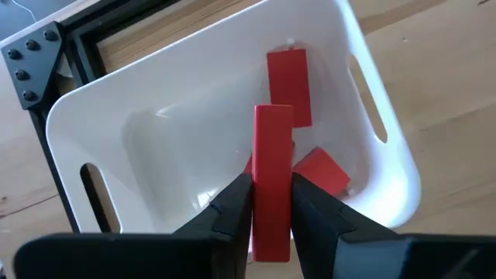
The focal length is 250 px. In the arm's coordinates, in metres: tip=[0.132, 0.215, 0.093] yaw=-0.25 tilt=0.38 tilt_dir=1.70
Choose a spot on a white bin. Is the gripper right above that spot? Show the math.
White bin: pixel (156, 123)
Where the gripper would land: (272, 185)
Error right in the picture ~ -0.112 m
Error up in the picture ~ 0.036 m
Picture right, in the arm's axes = (cos(yaw), sin(yaw)) = (cos(-0.25), sin(-0.25)) = (0.969, -0.247)
Picture up, in the arm's axes = (-sin(yaw), cos(yaw)) = (0.247, 0.969)
Move = error right * picture right + error up * picture up = -0.112 * (0.969, -0.247) + 0.036 * (0.247, 0.969) = (-0.100, 0.063) m
New position = tip + move = (0.132, 0.215) + (-0.100, 0.063) = (0.032, 0.278) m
Length of the move = sqrt((-0.100)**2 + 0.063**2) = 0.118 m
Lined up (within 0.02 m)? 0.118 >= 0.02, so no
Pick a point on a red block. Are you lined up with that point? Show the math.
Red block: pixel (273, 143)
Where the gripper would land: (272, 185)
Error right in the picture ~ 0.001 m
Error up in the picture ~ 0.018 m
Picture right, in the arm's axes = (cos(yaw), sin(yaw)) = (cos(-0.25), sin(-0.25)) = (0.969, -0.247)
Picture up, in the arm's axes = (-sin(yaw), cos(yaw)) = (0.247, 0.969)
Move = error right * picture right + error up * picture up = 0.001 * (0.969, -0.247) + 0.018 * (0.247, 0.969) = (0.005, 0.017) m
New position = tip + move = (0.132, 0.215) + (0.005, 0.017) = (0.137, 0.232) m
Length of the move = sqrt(0.005**2 + 0.017**2) = 0.018 m
Lined up (within 0.02 m)? 0.018 < 0.02, so yes
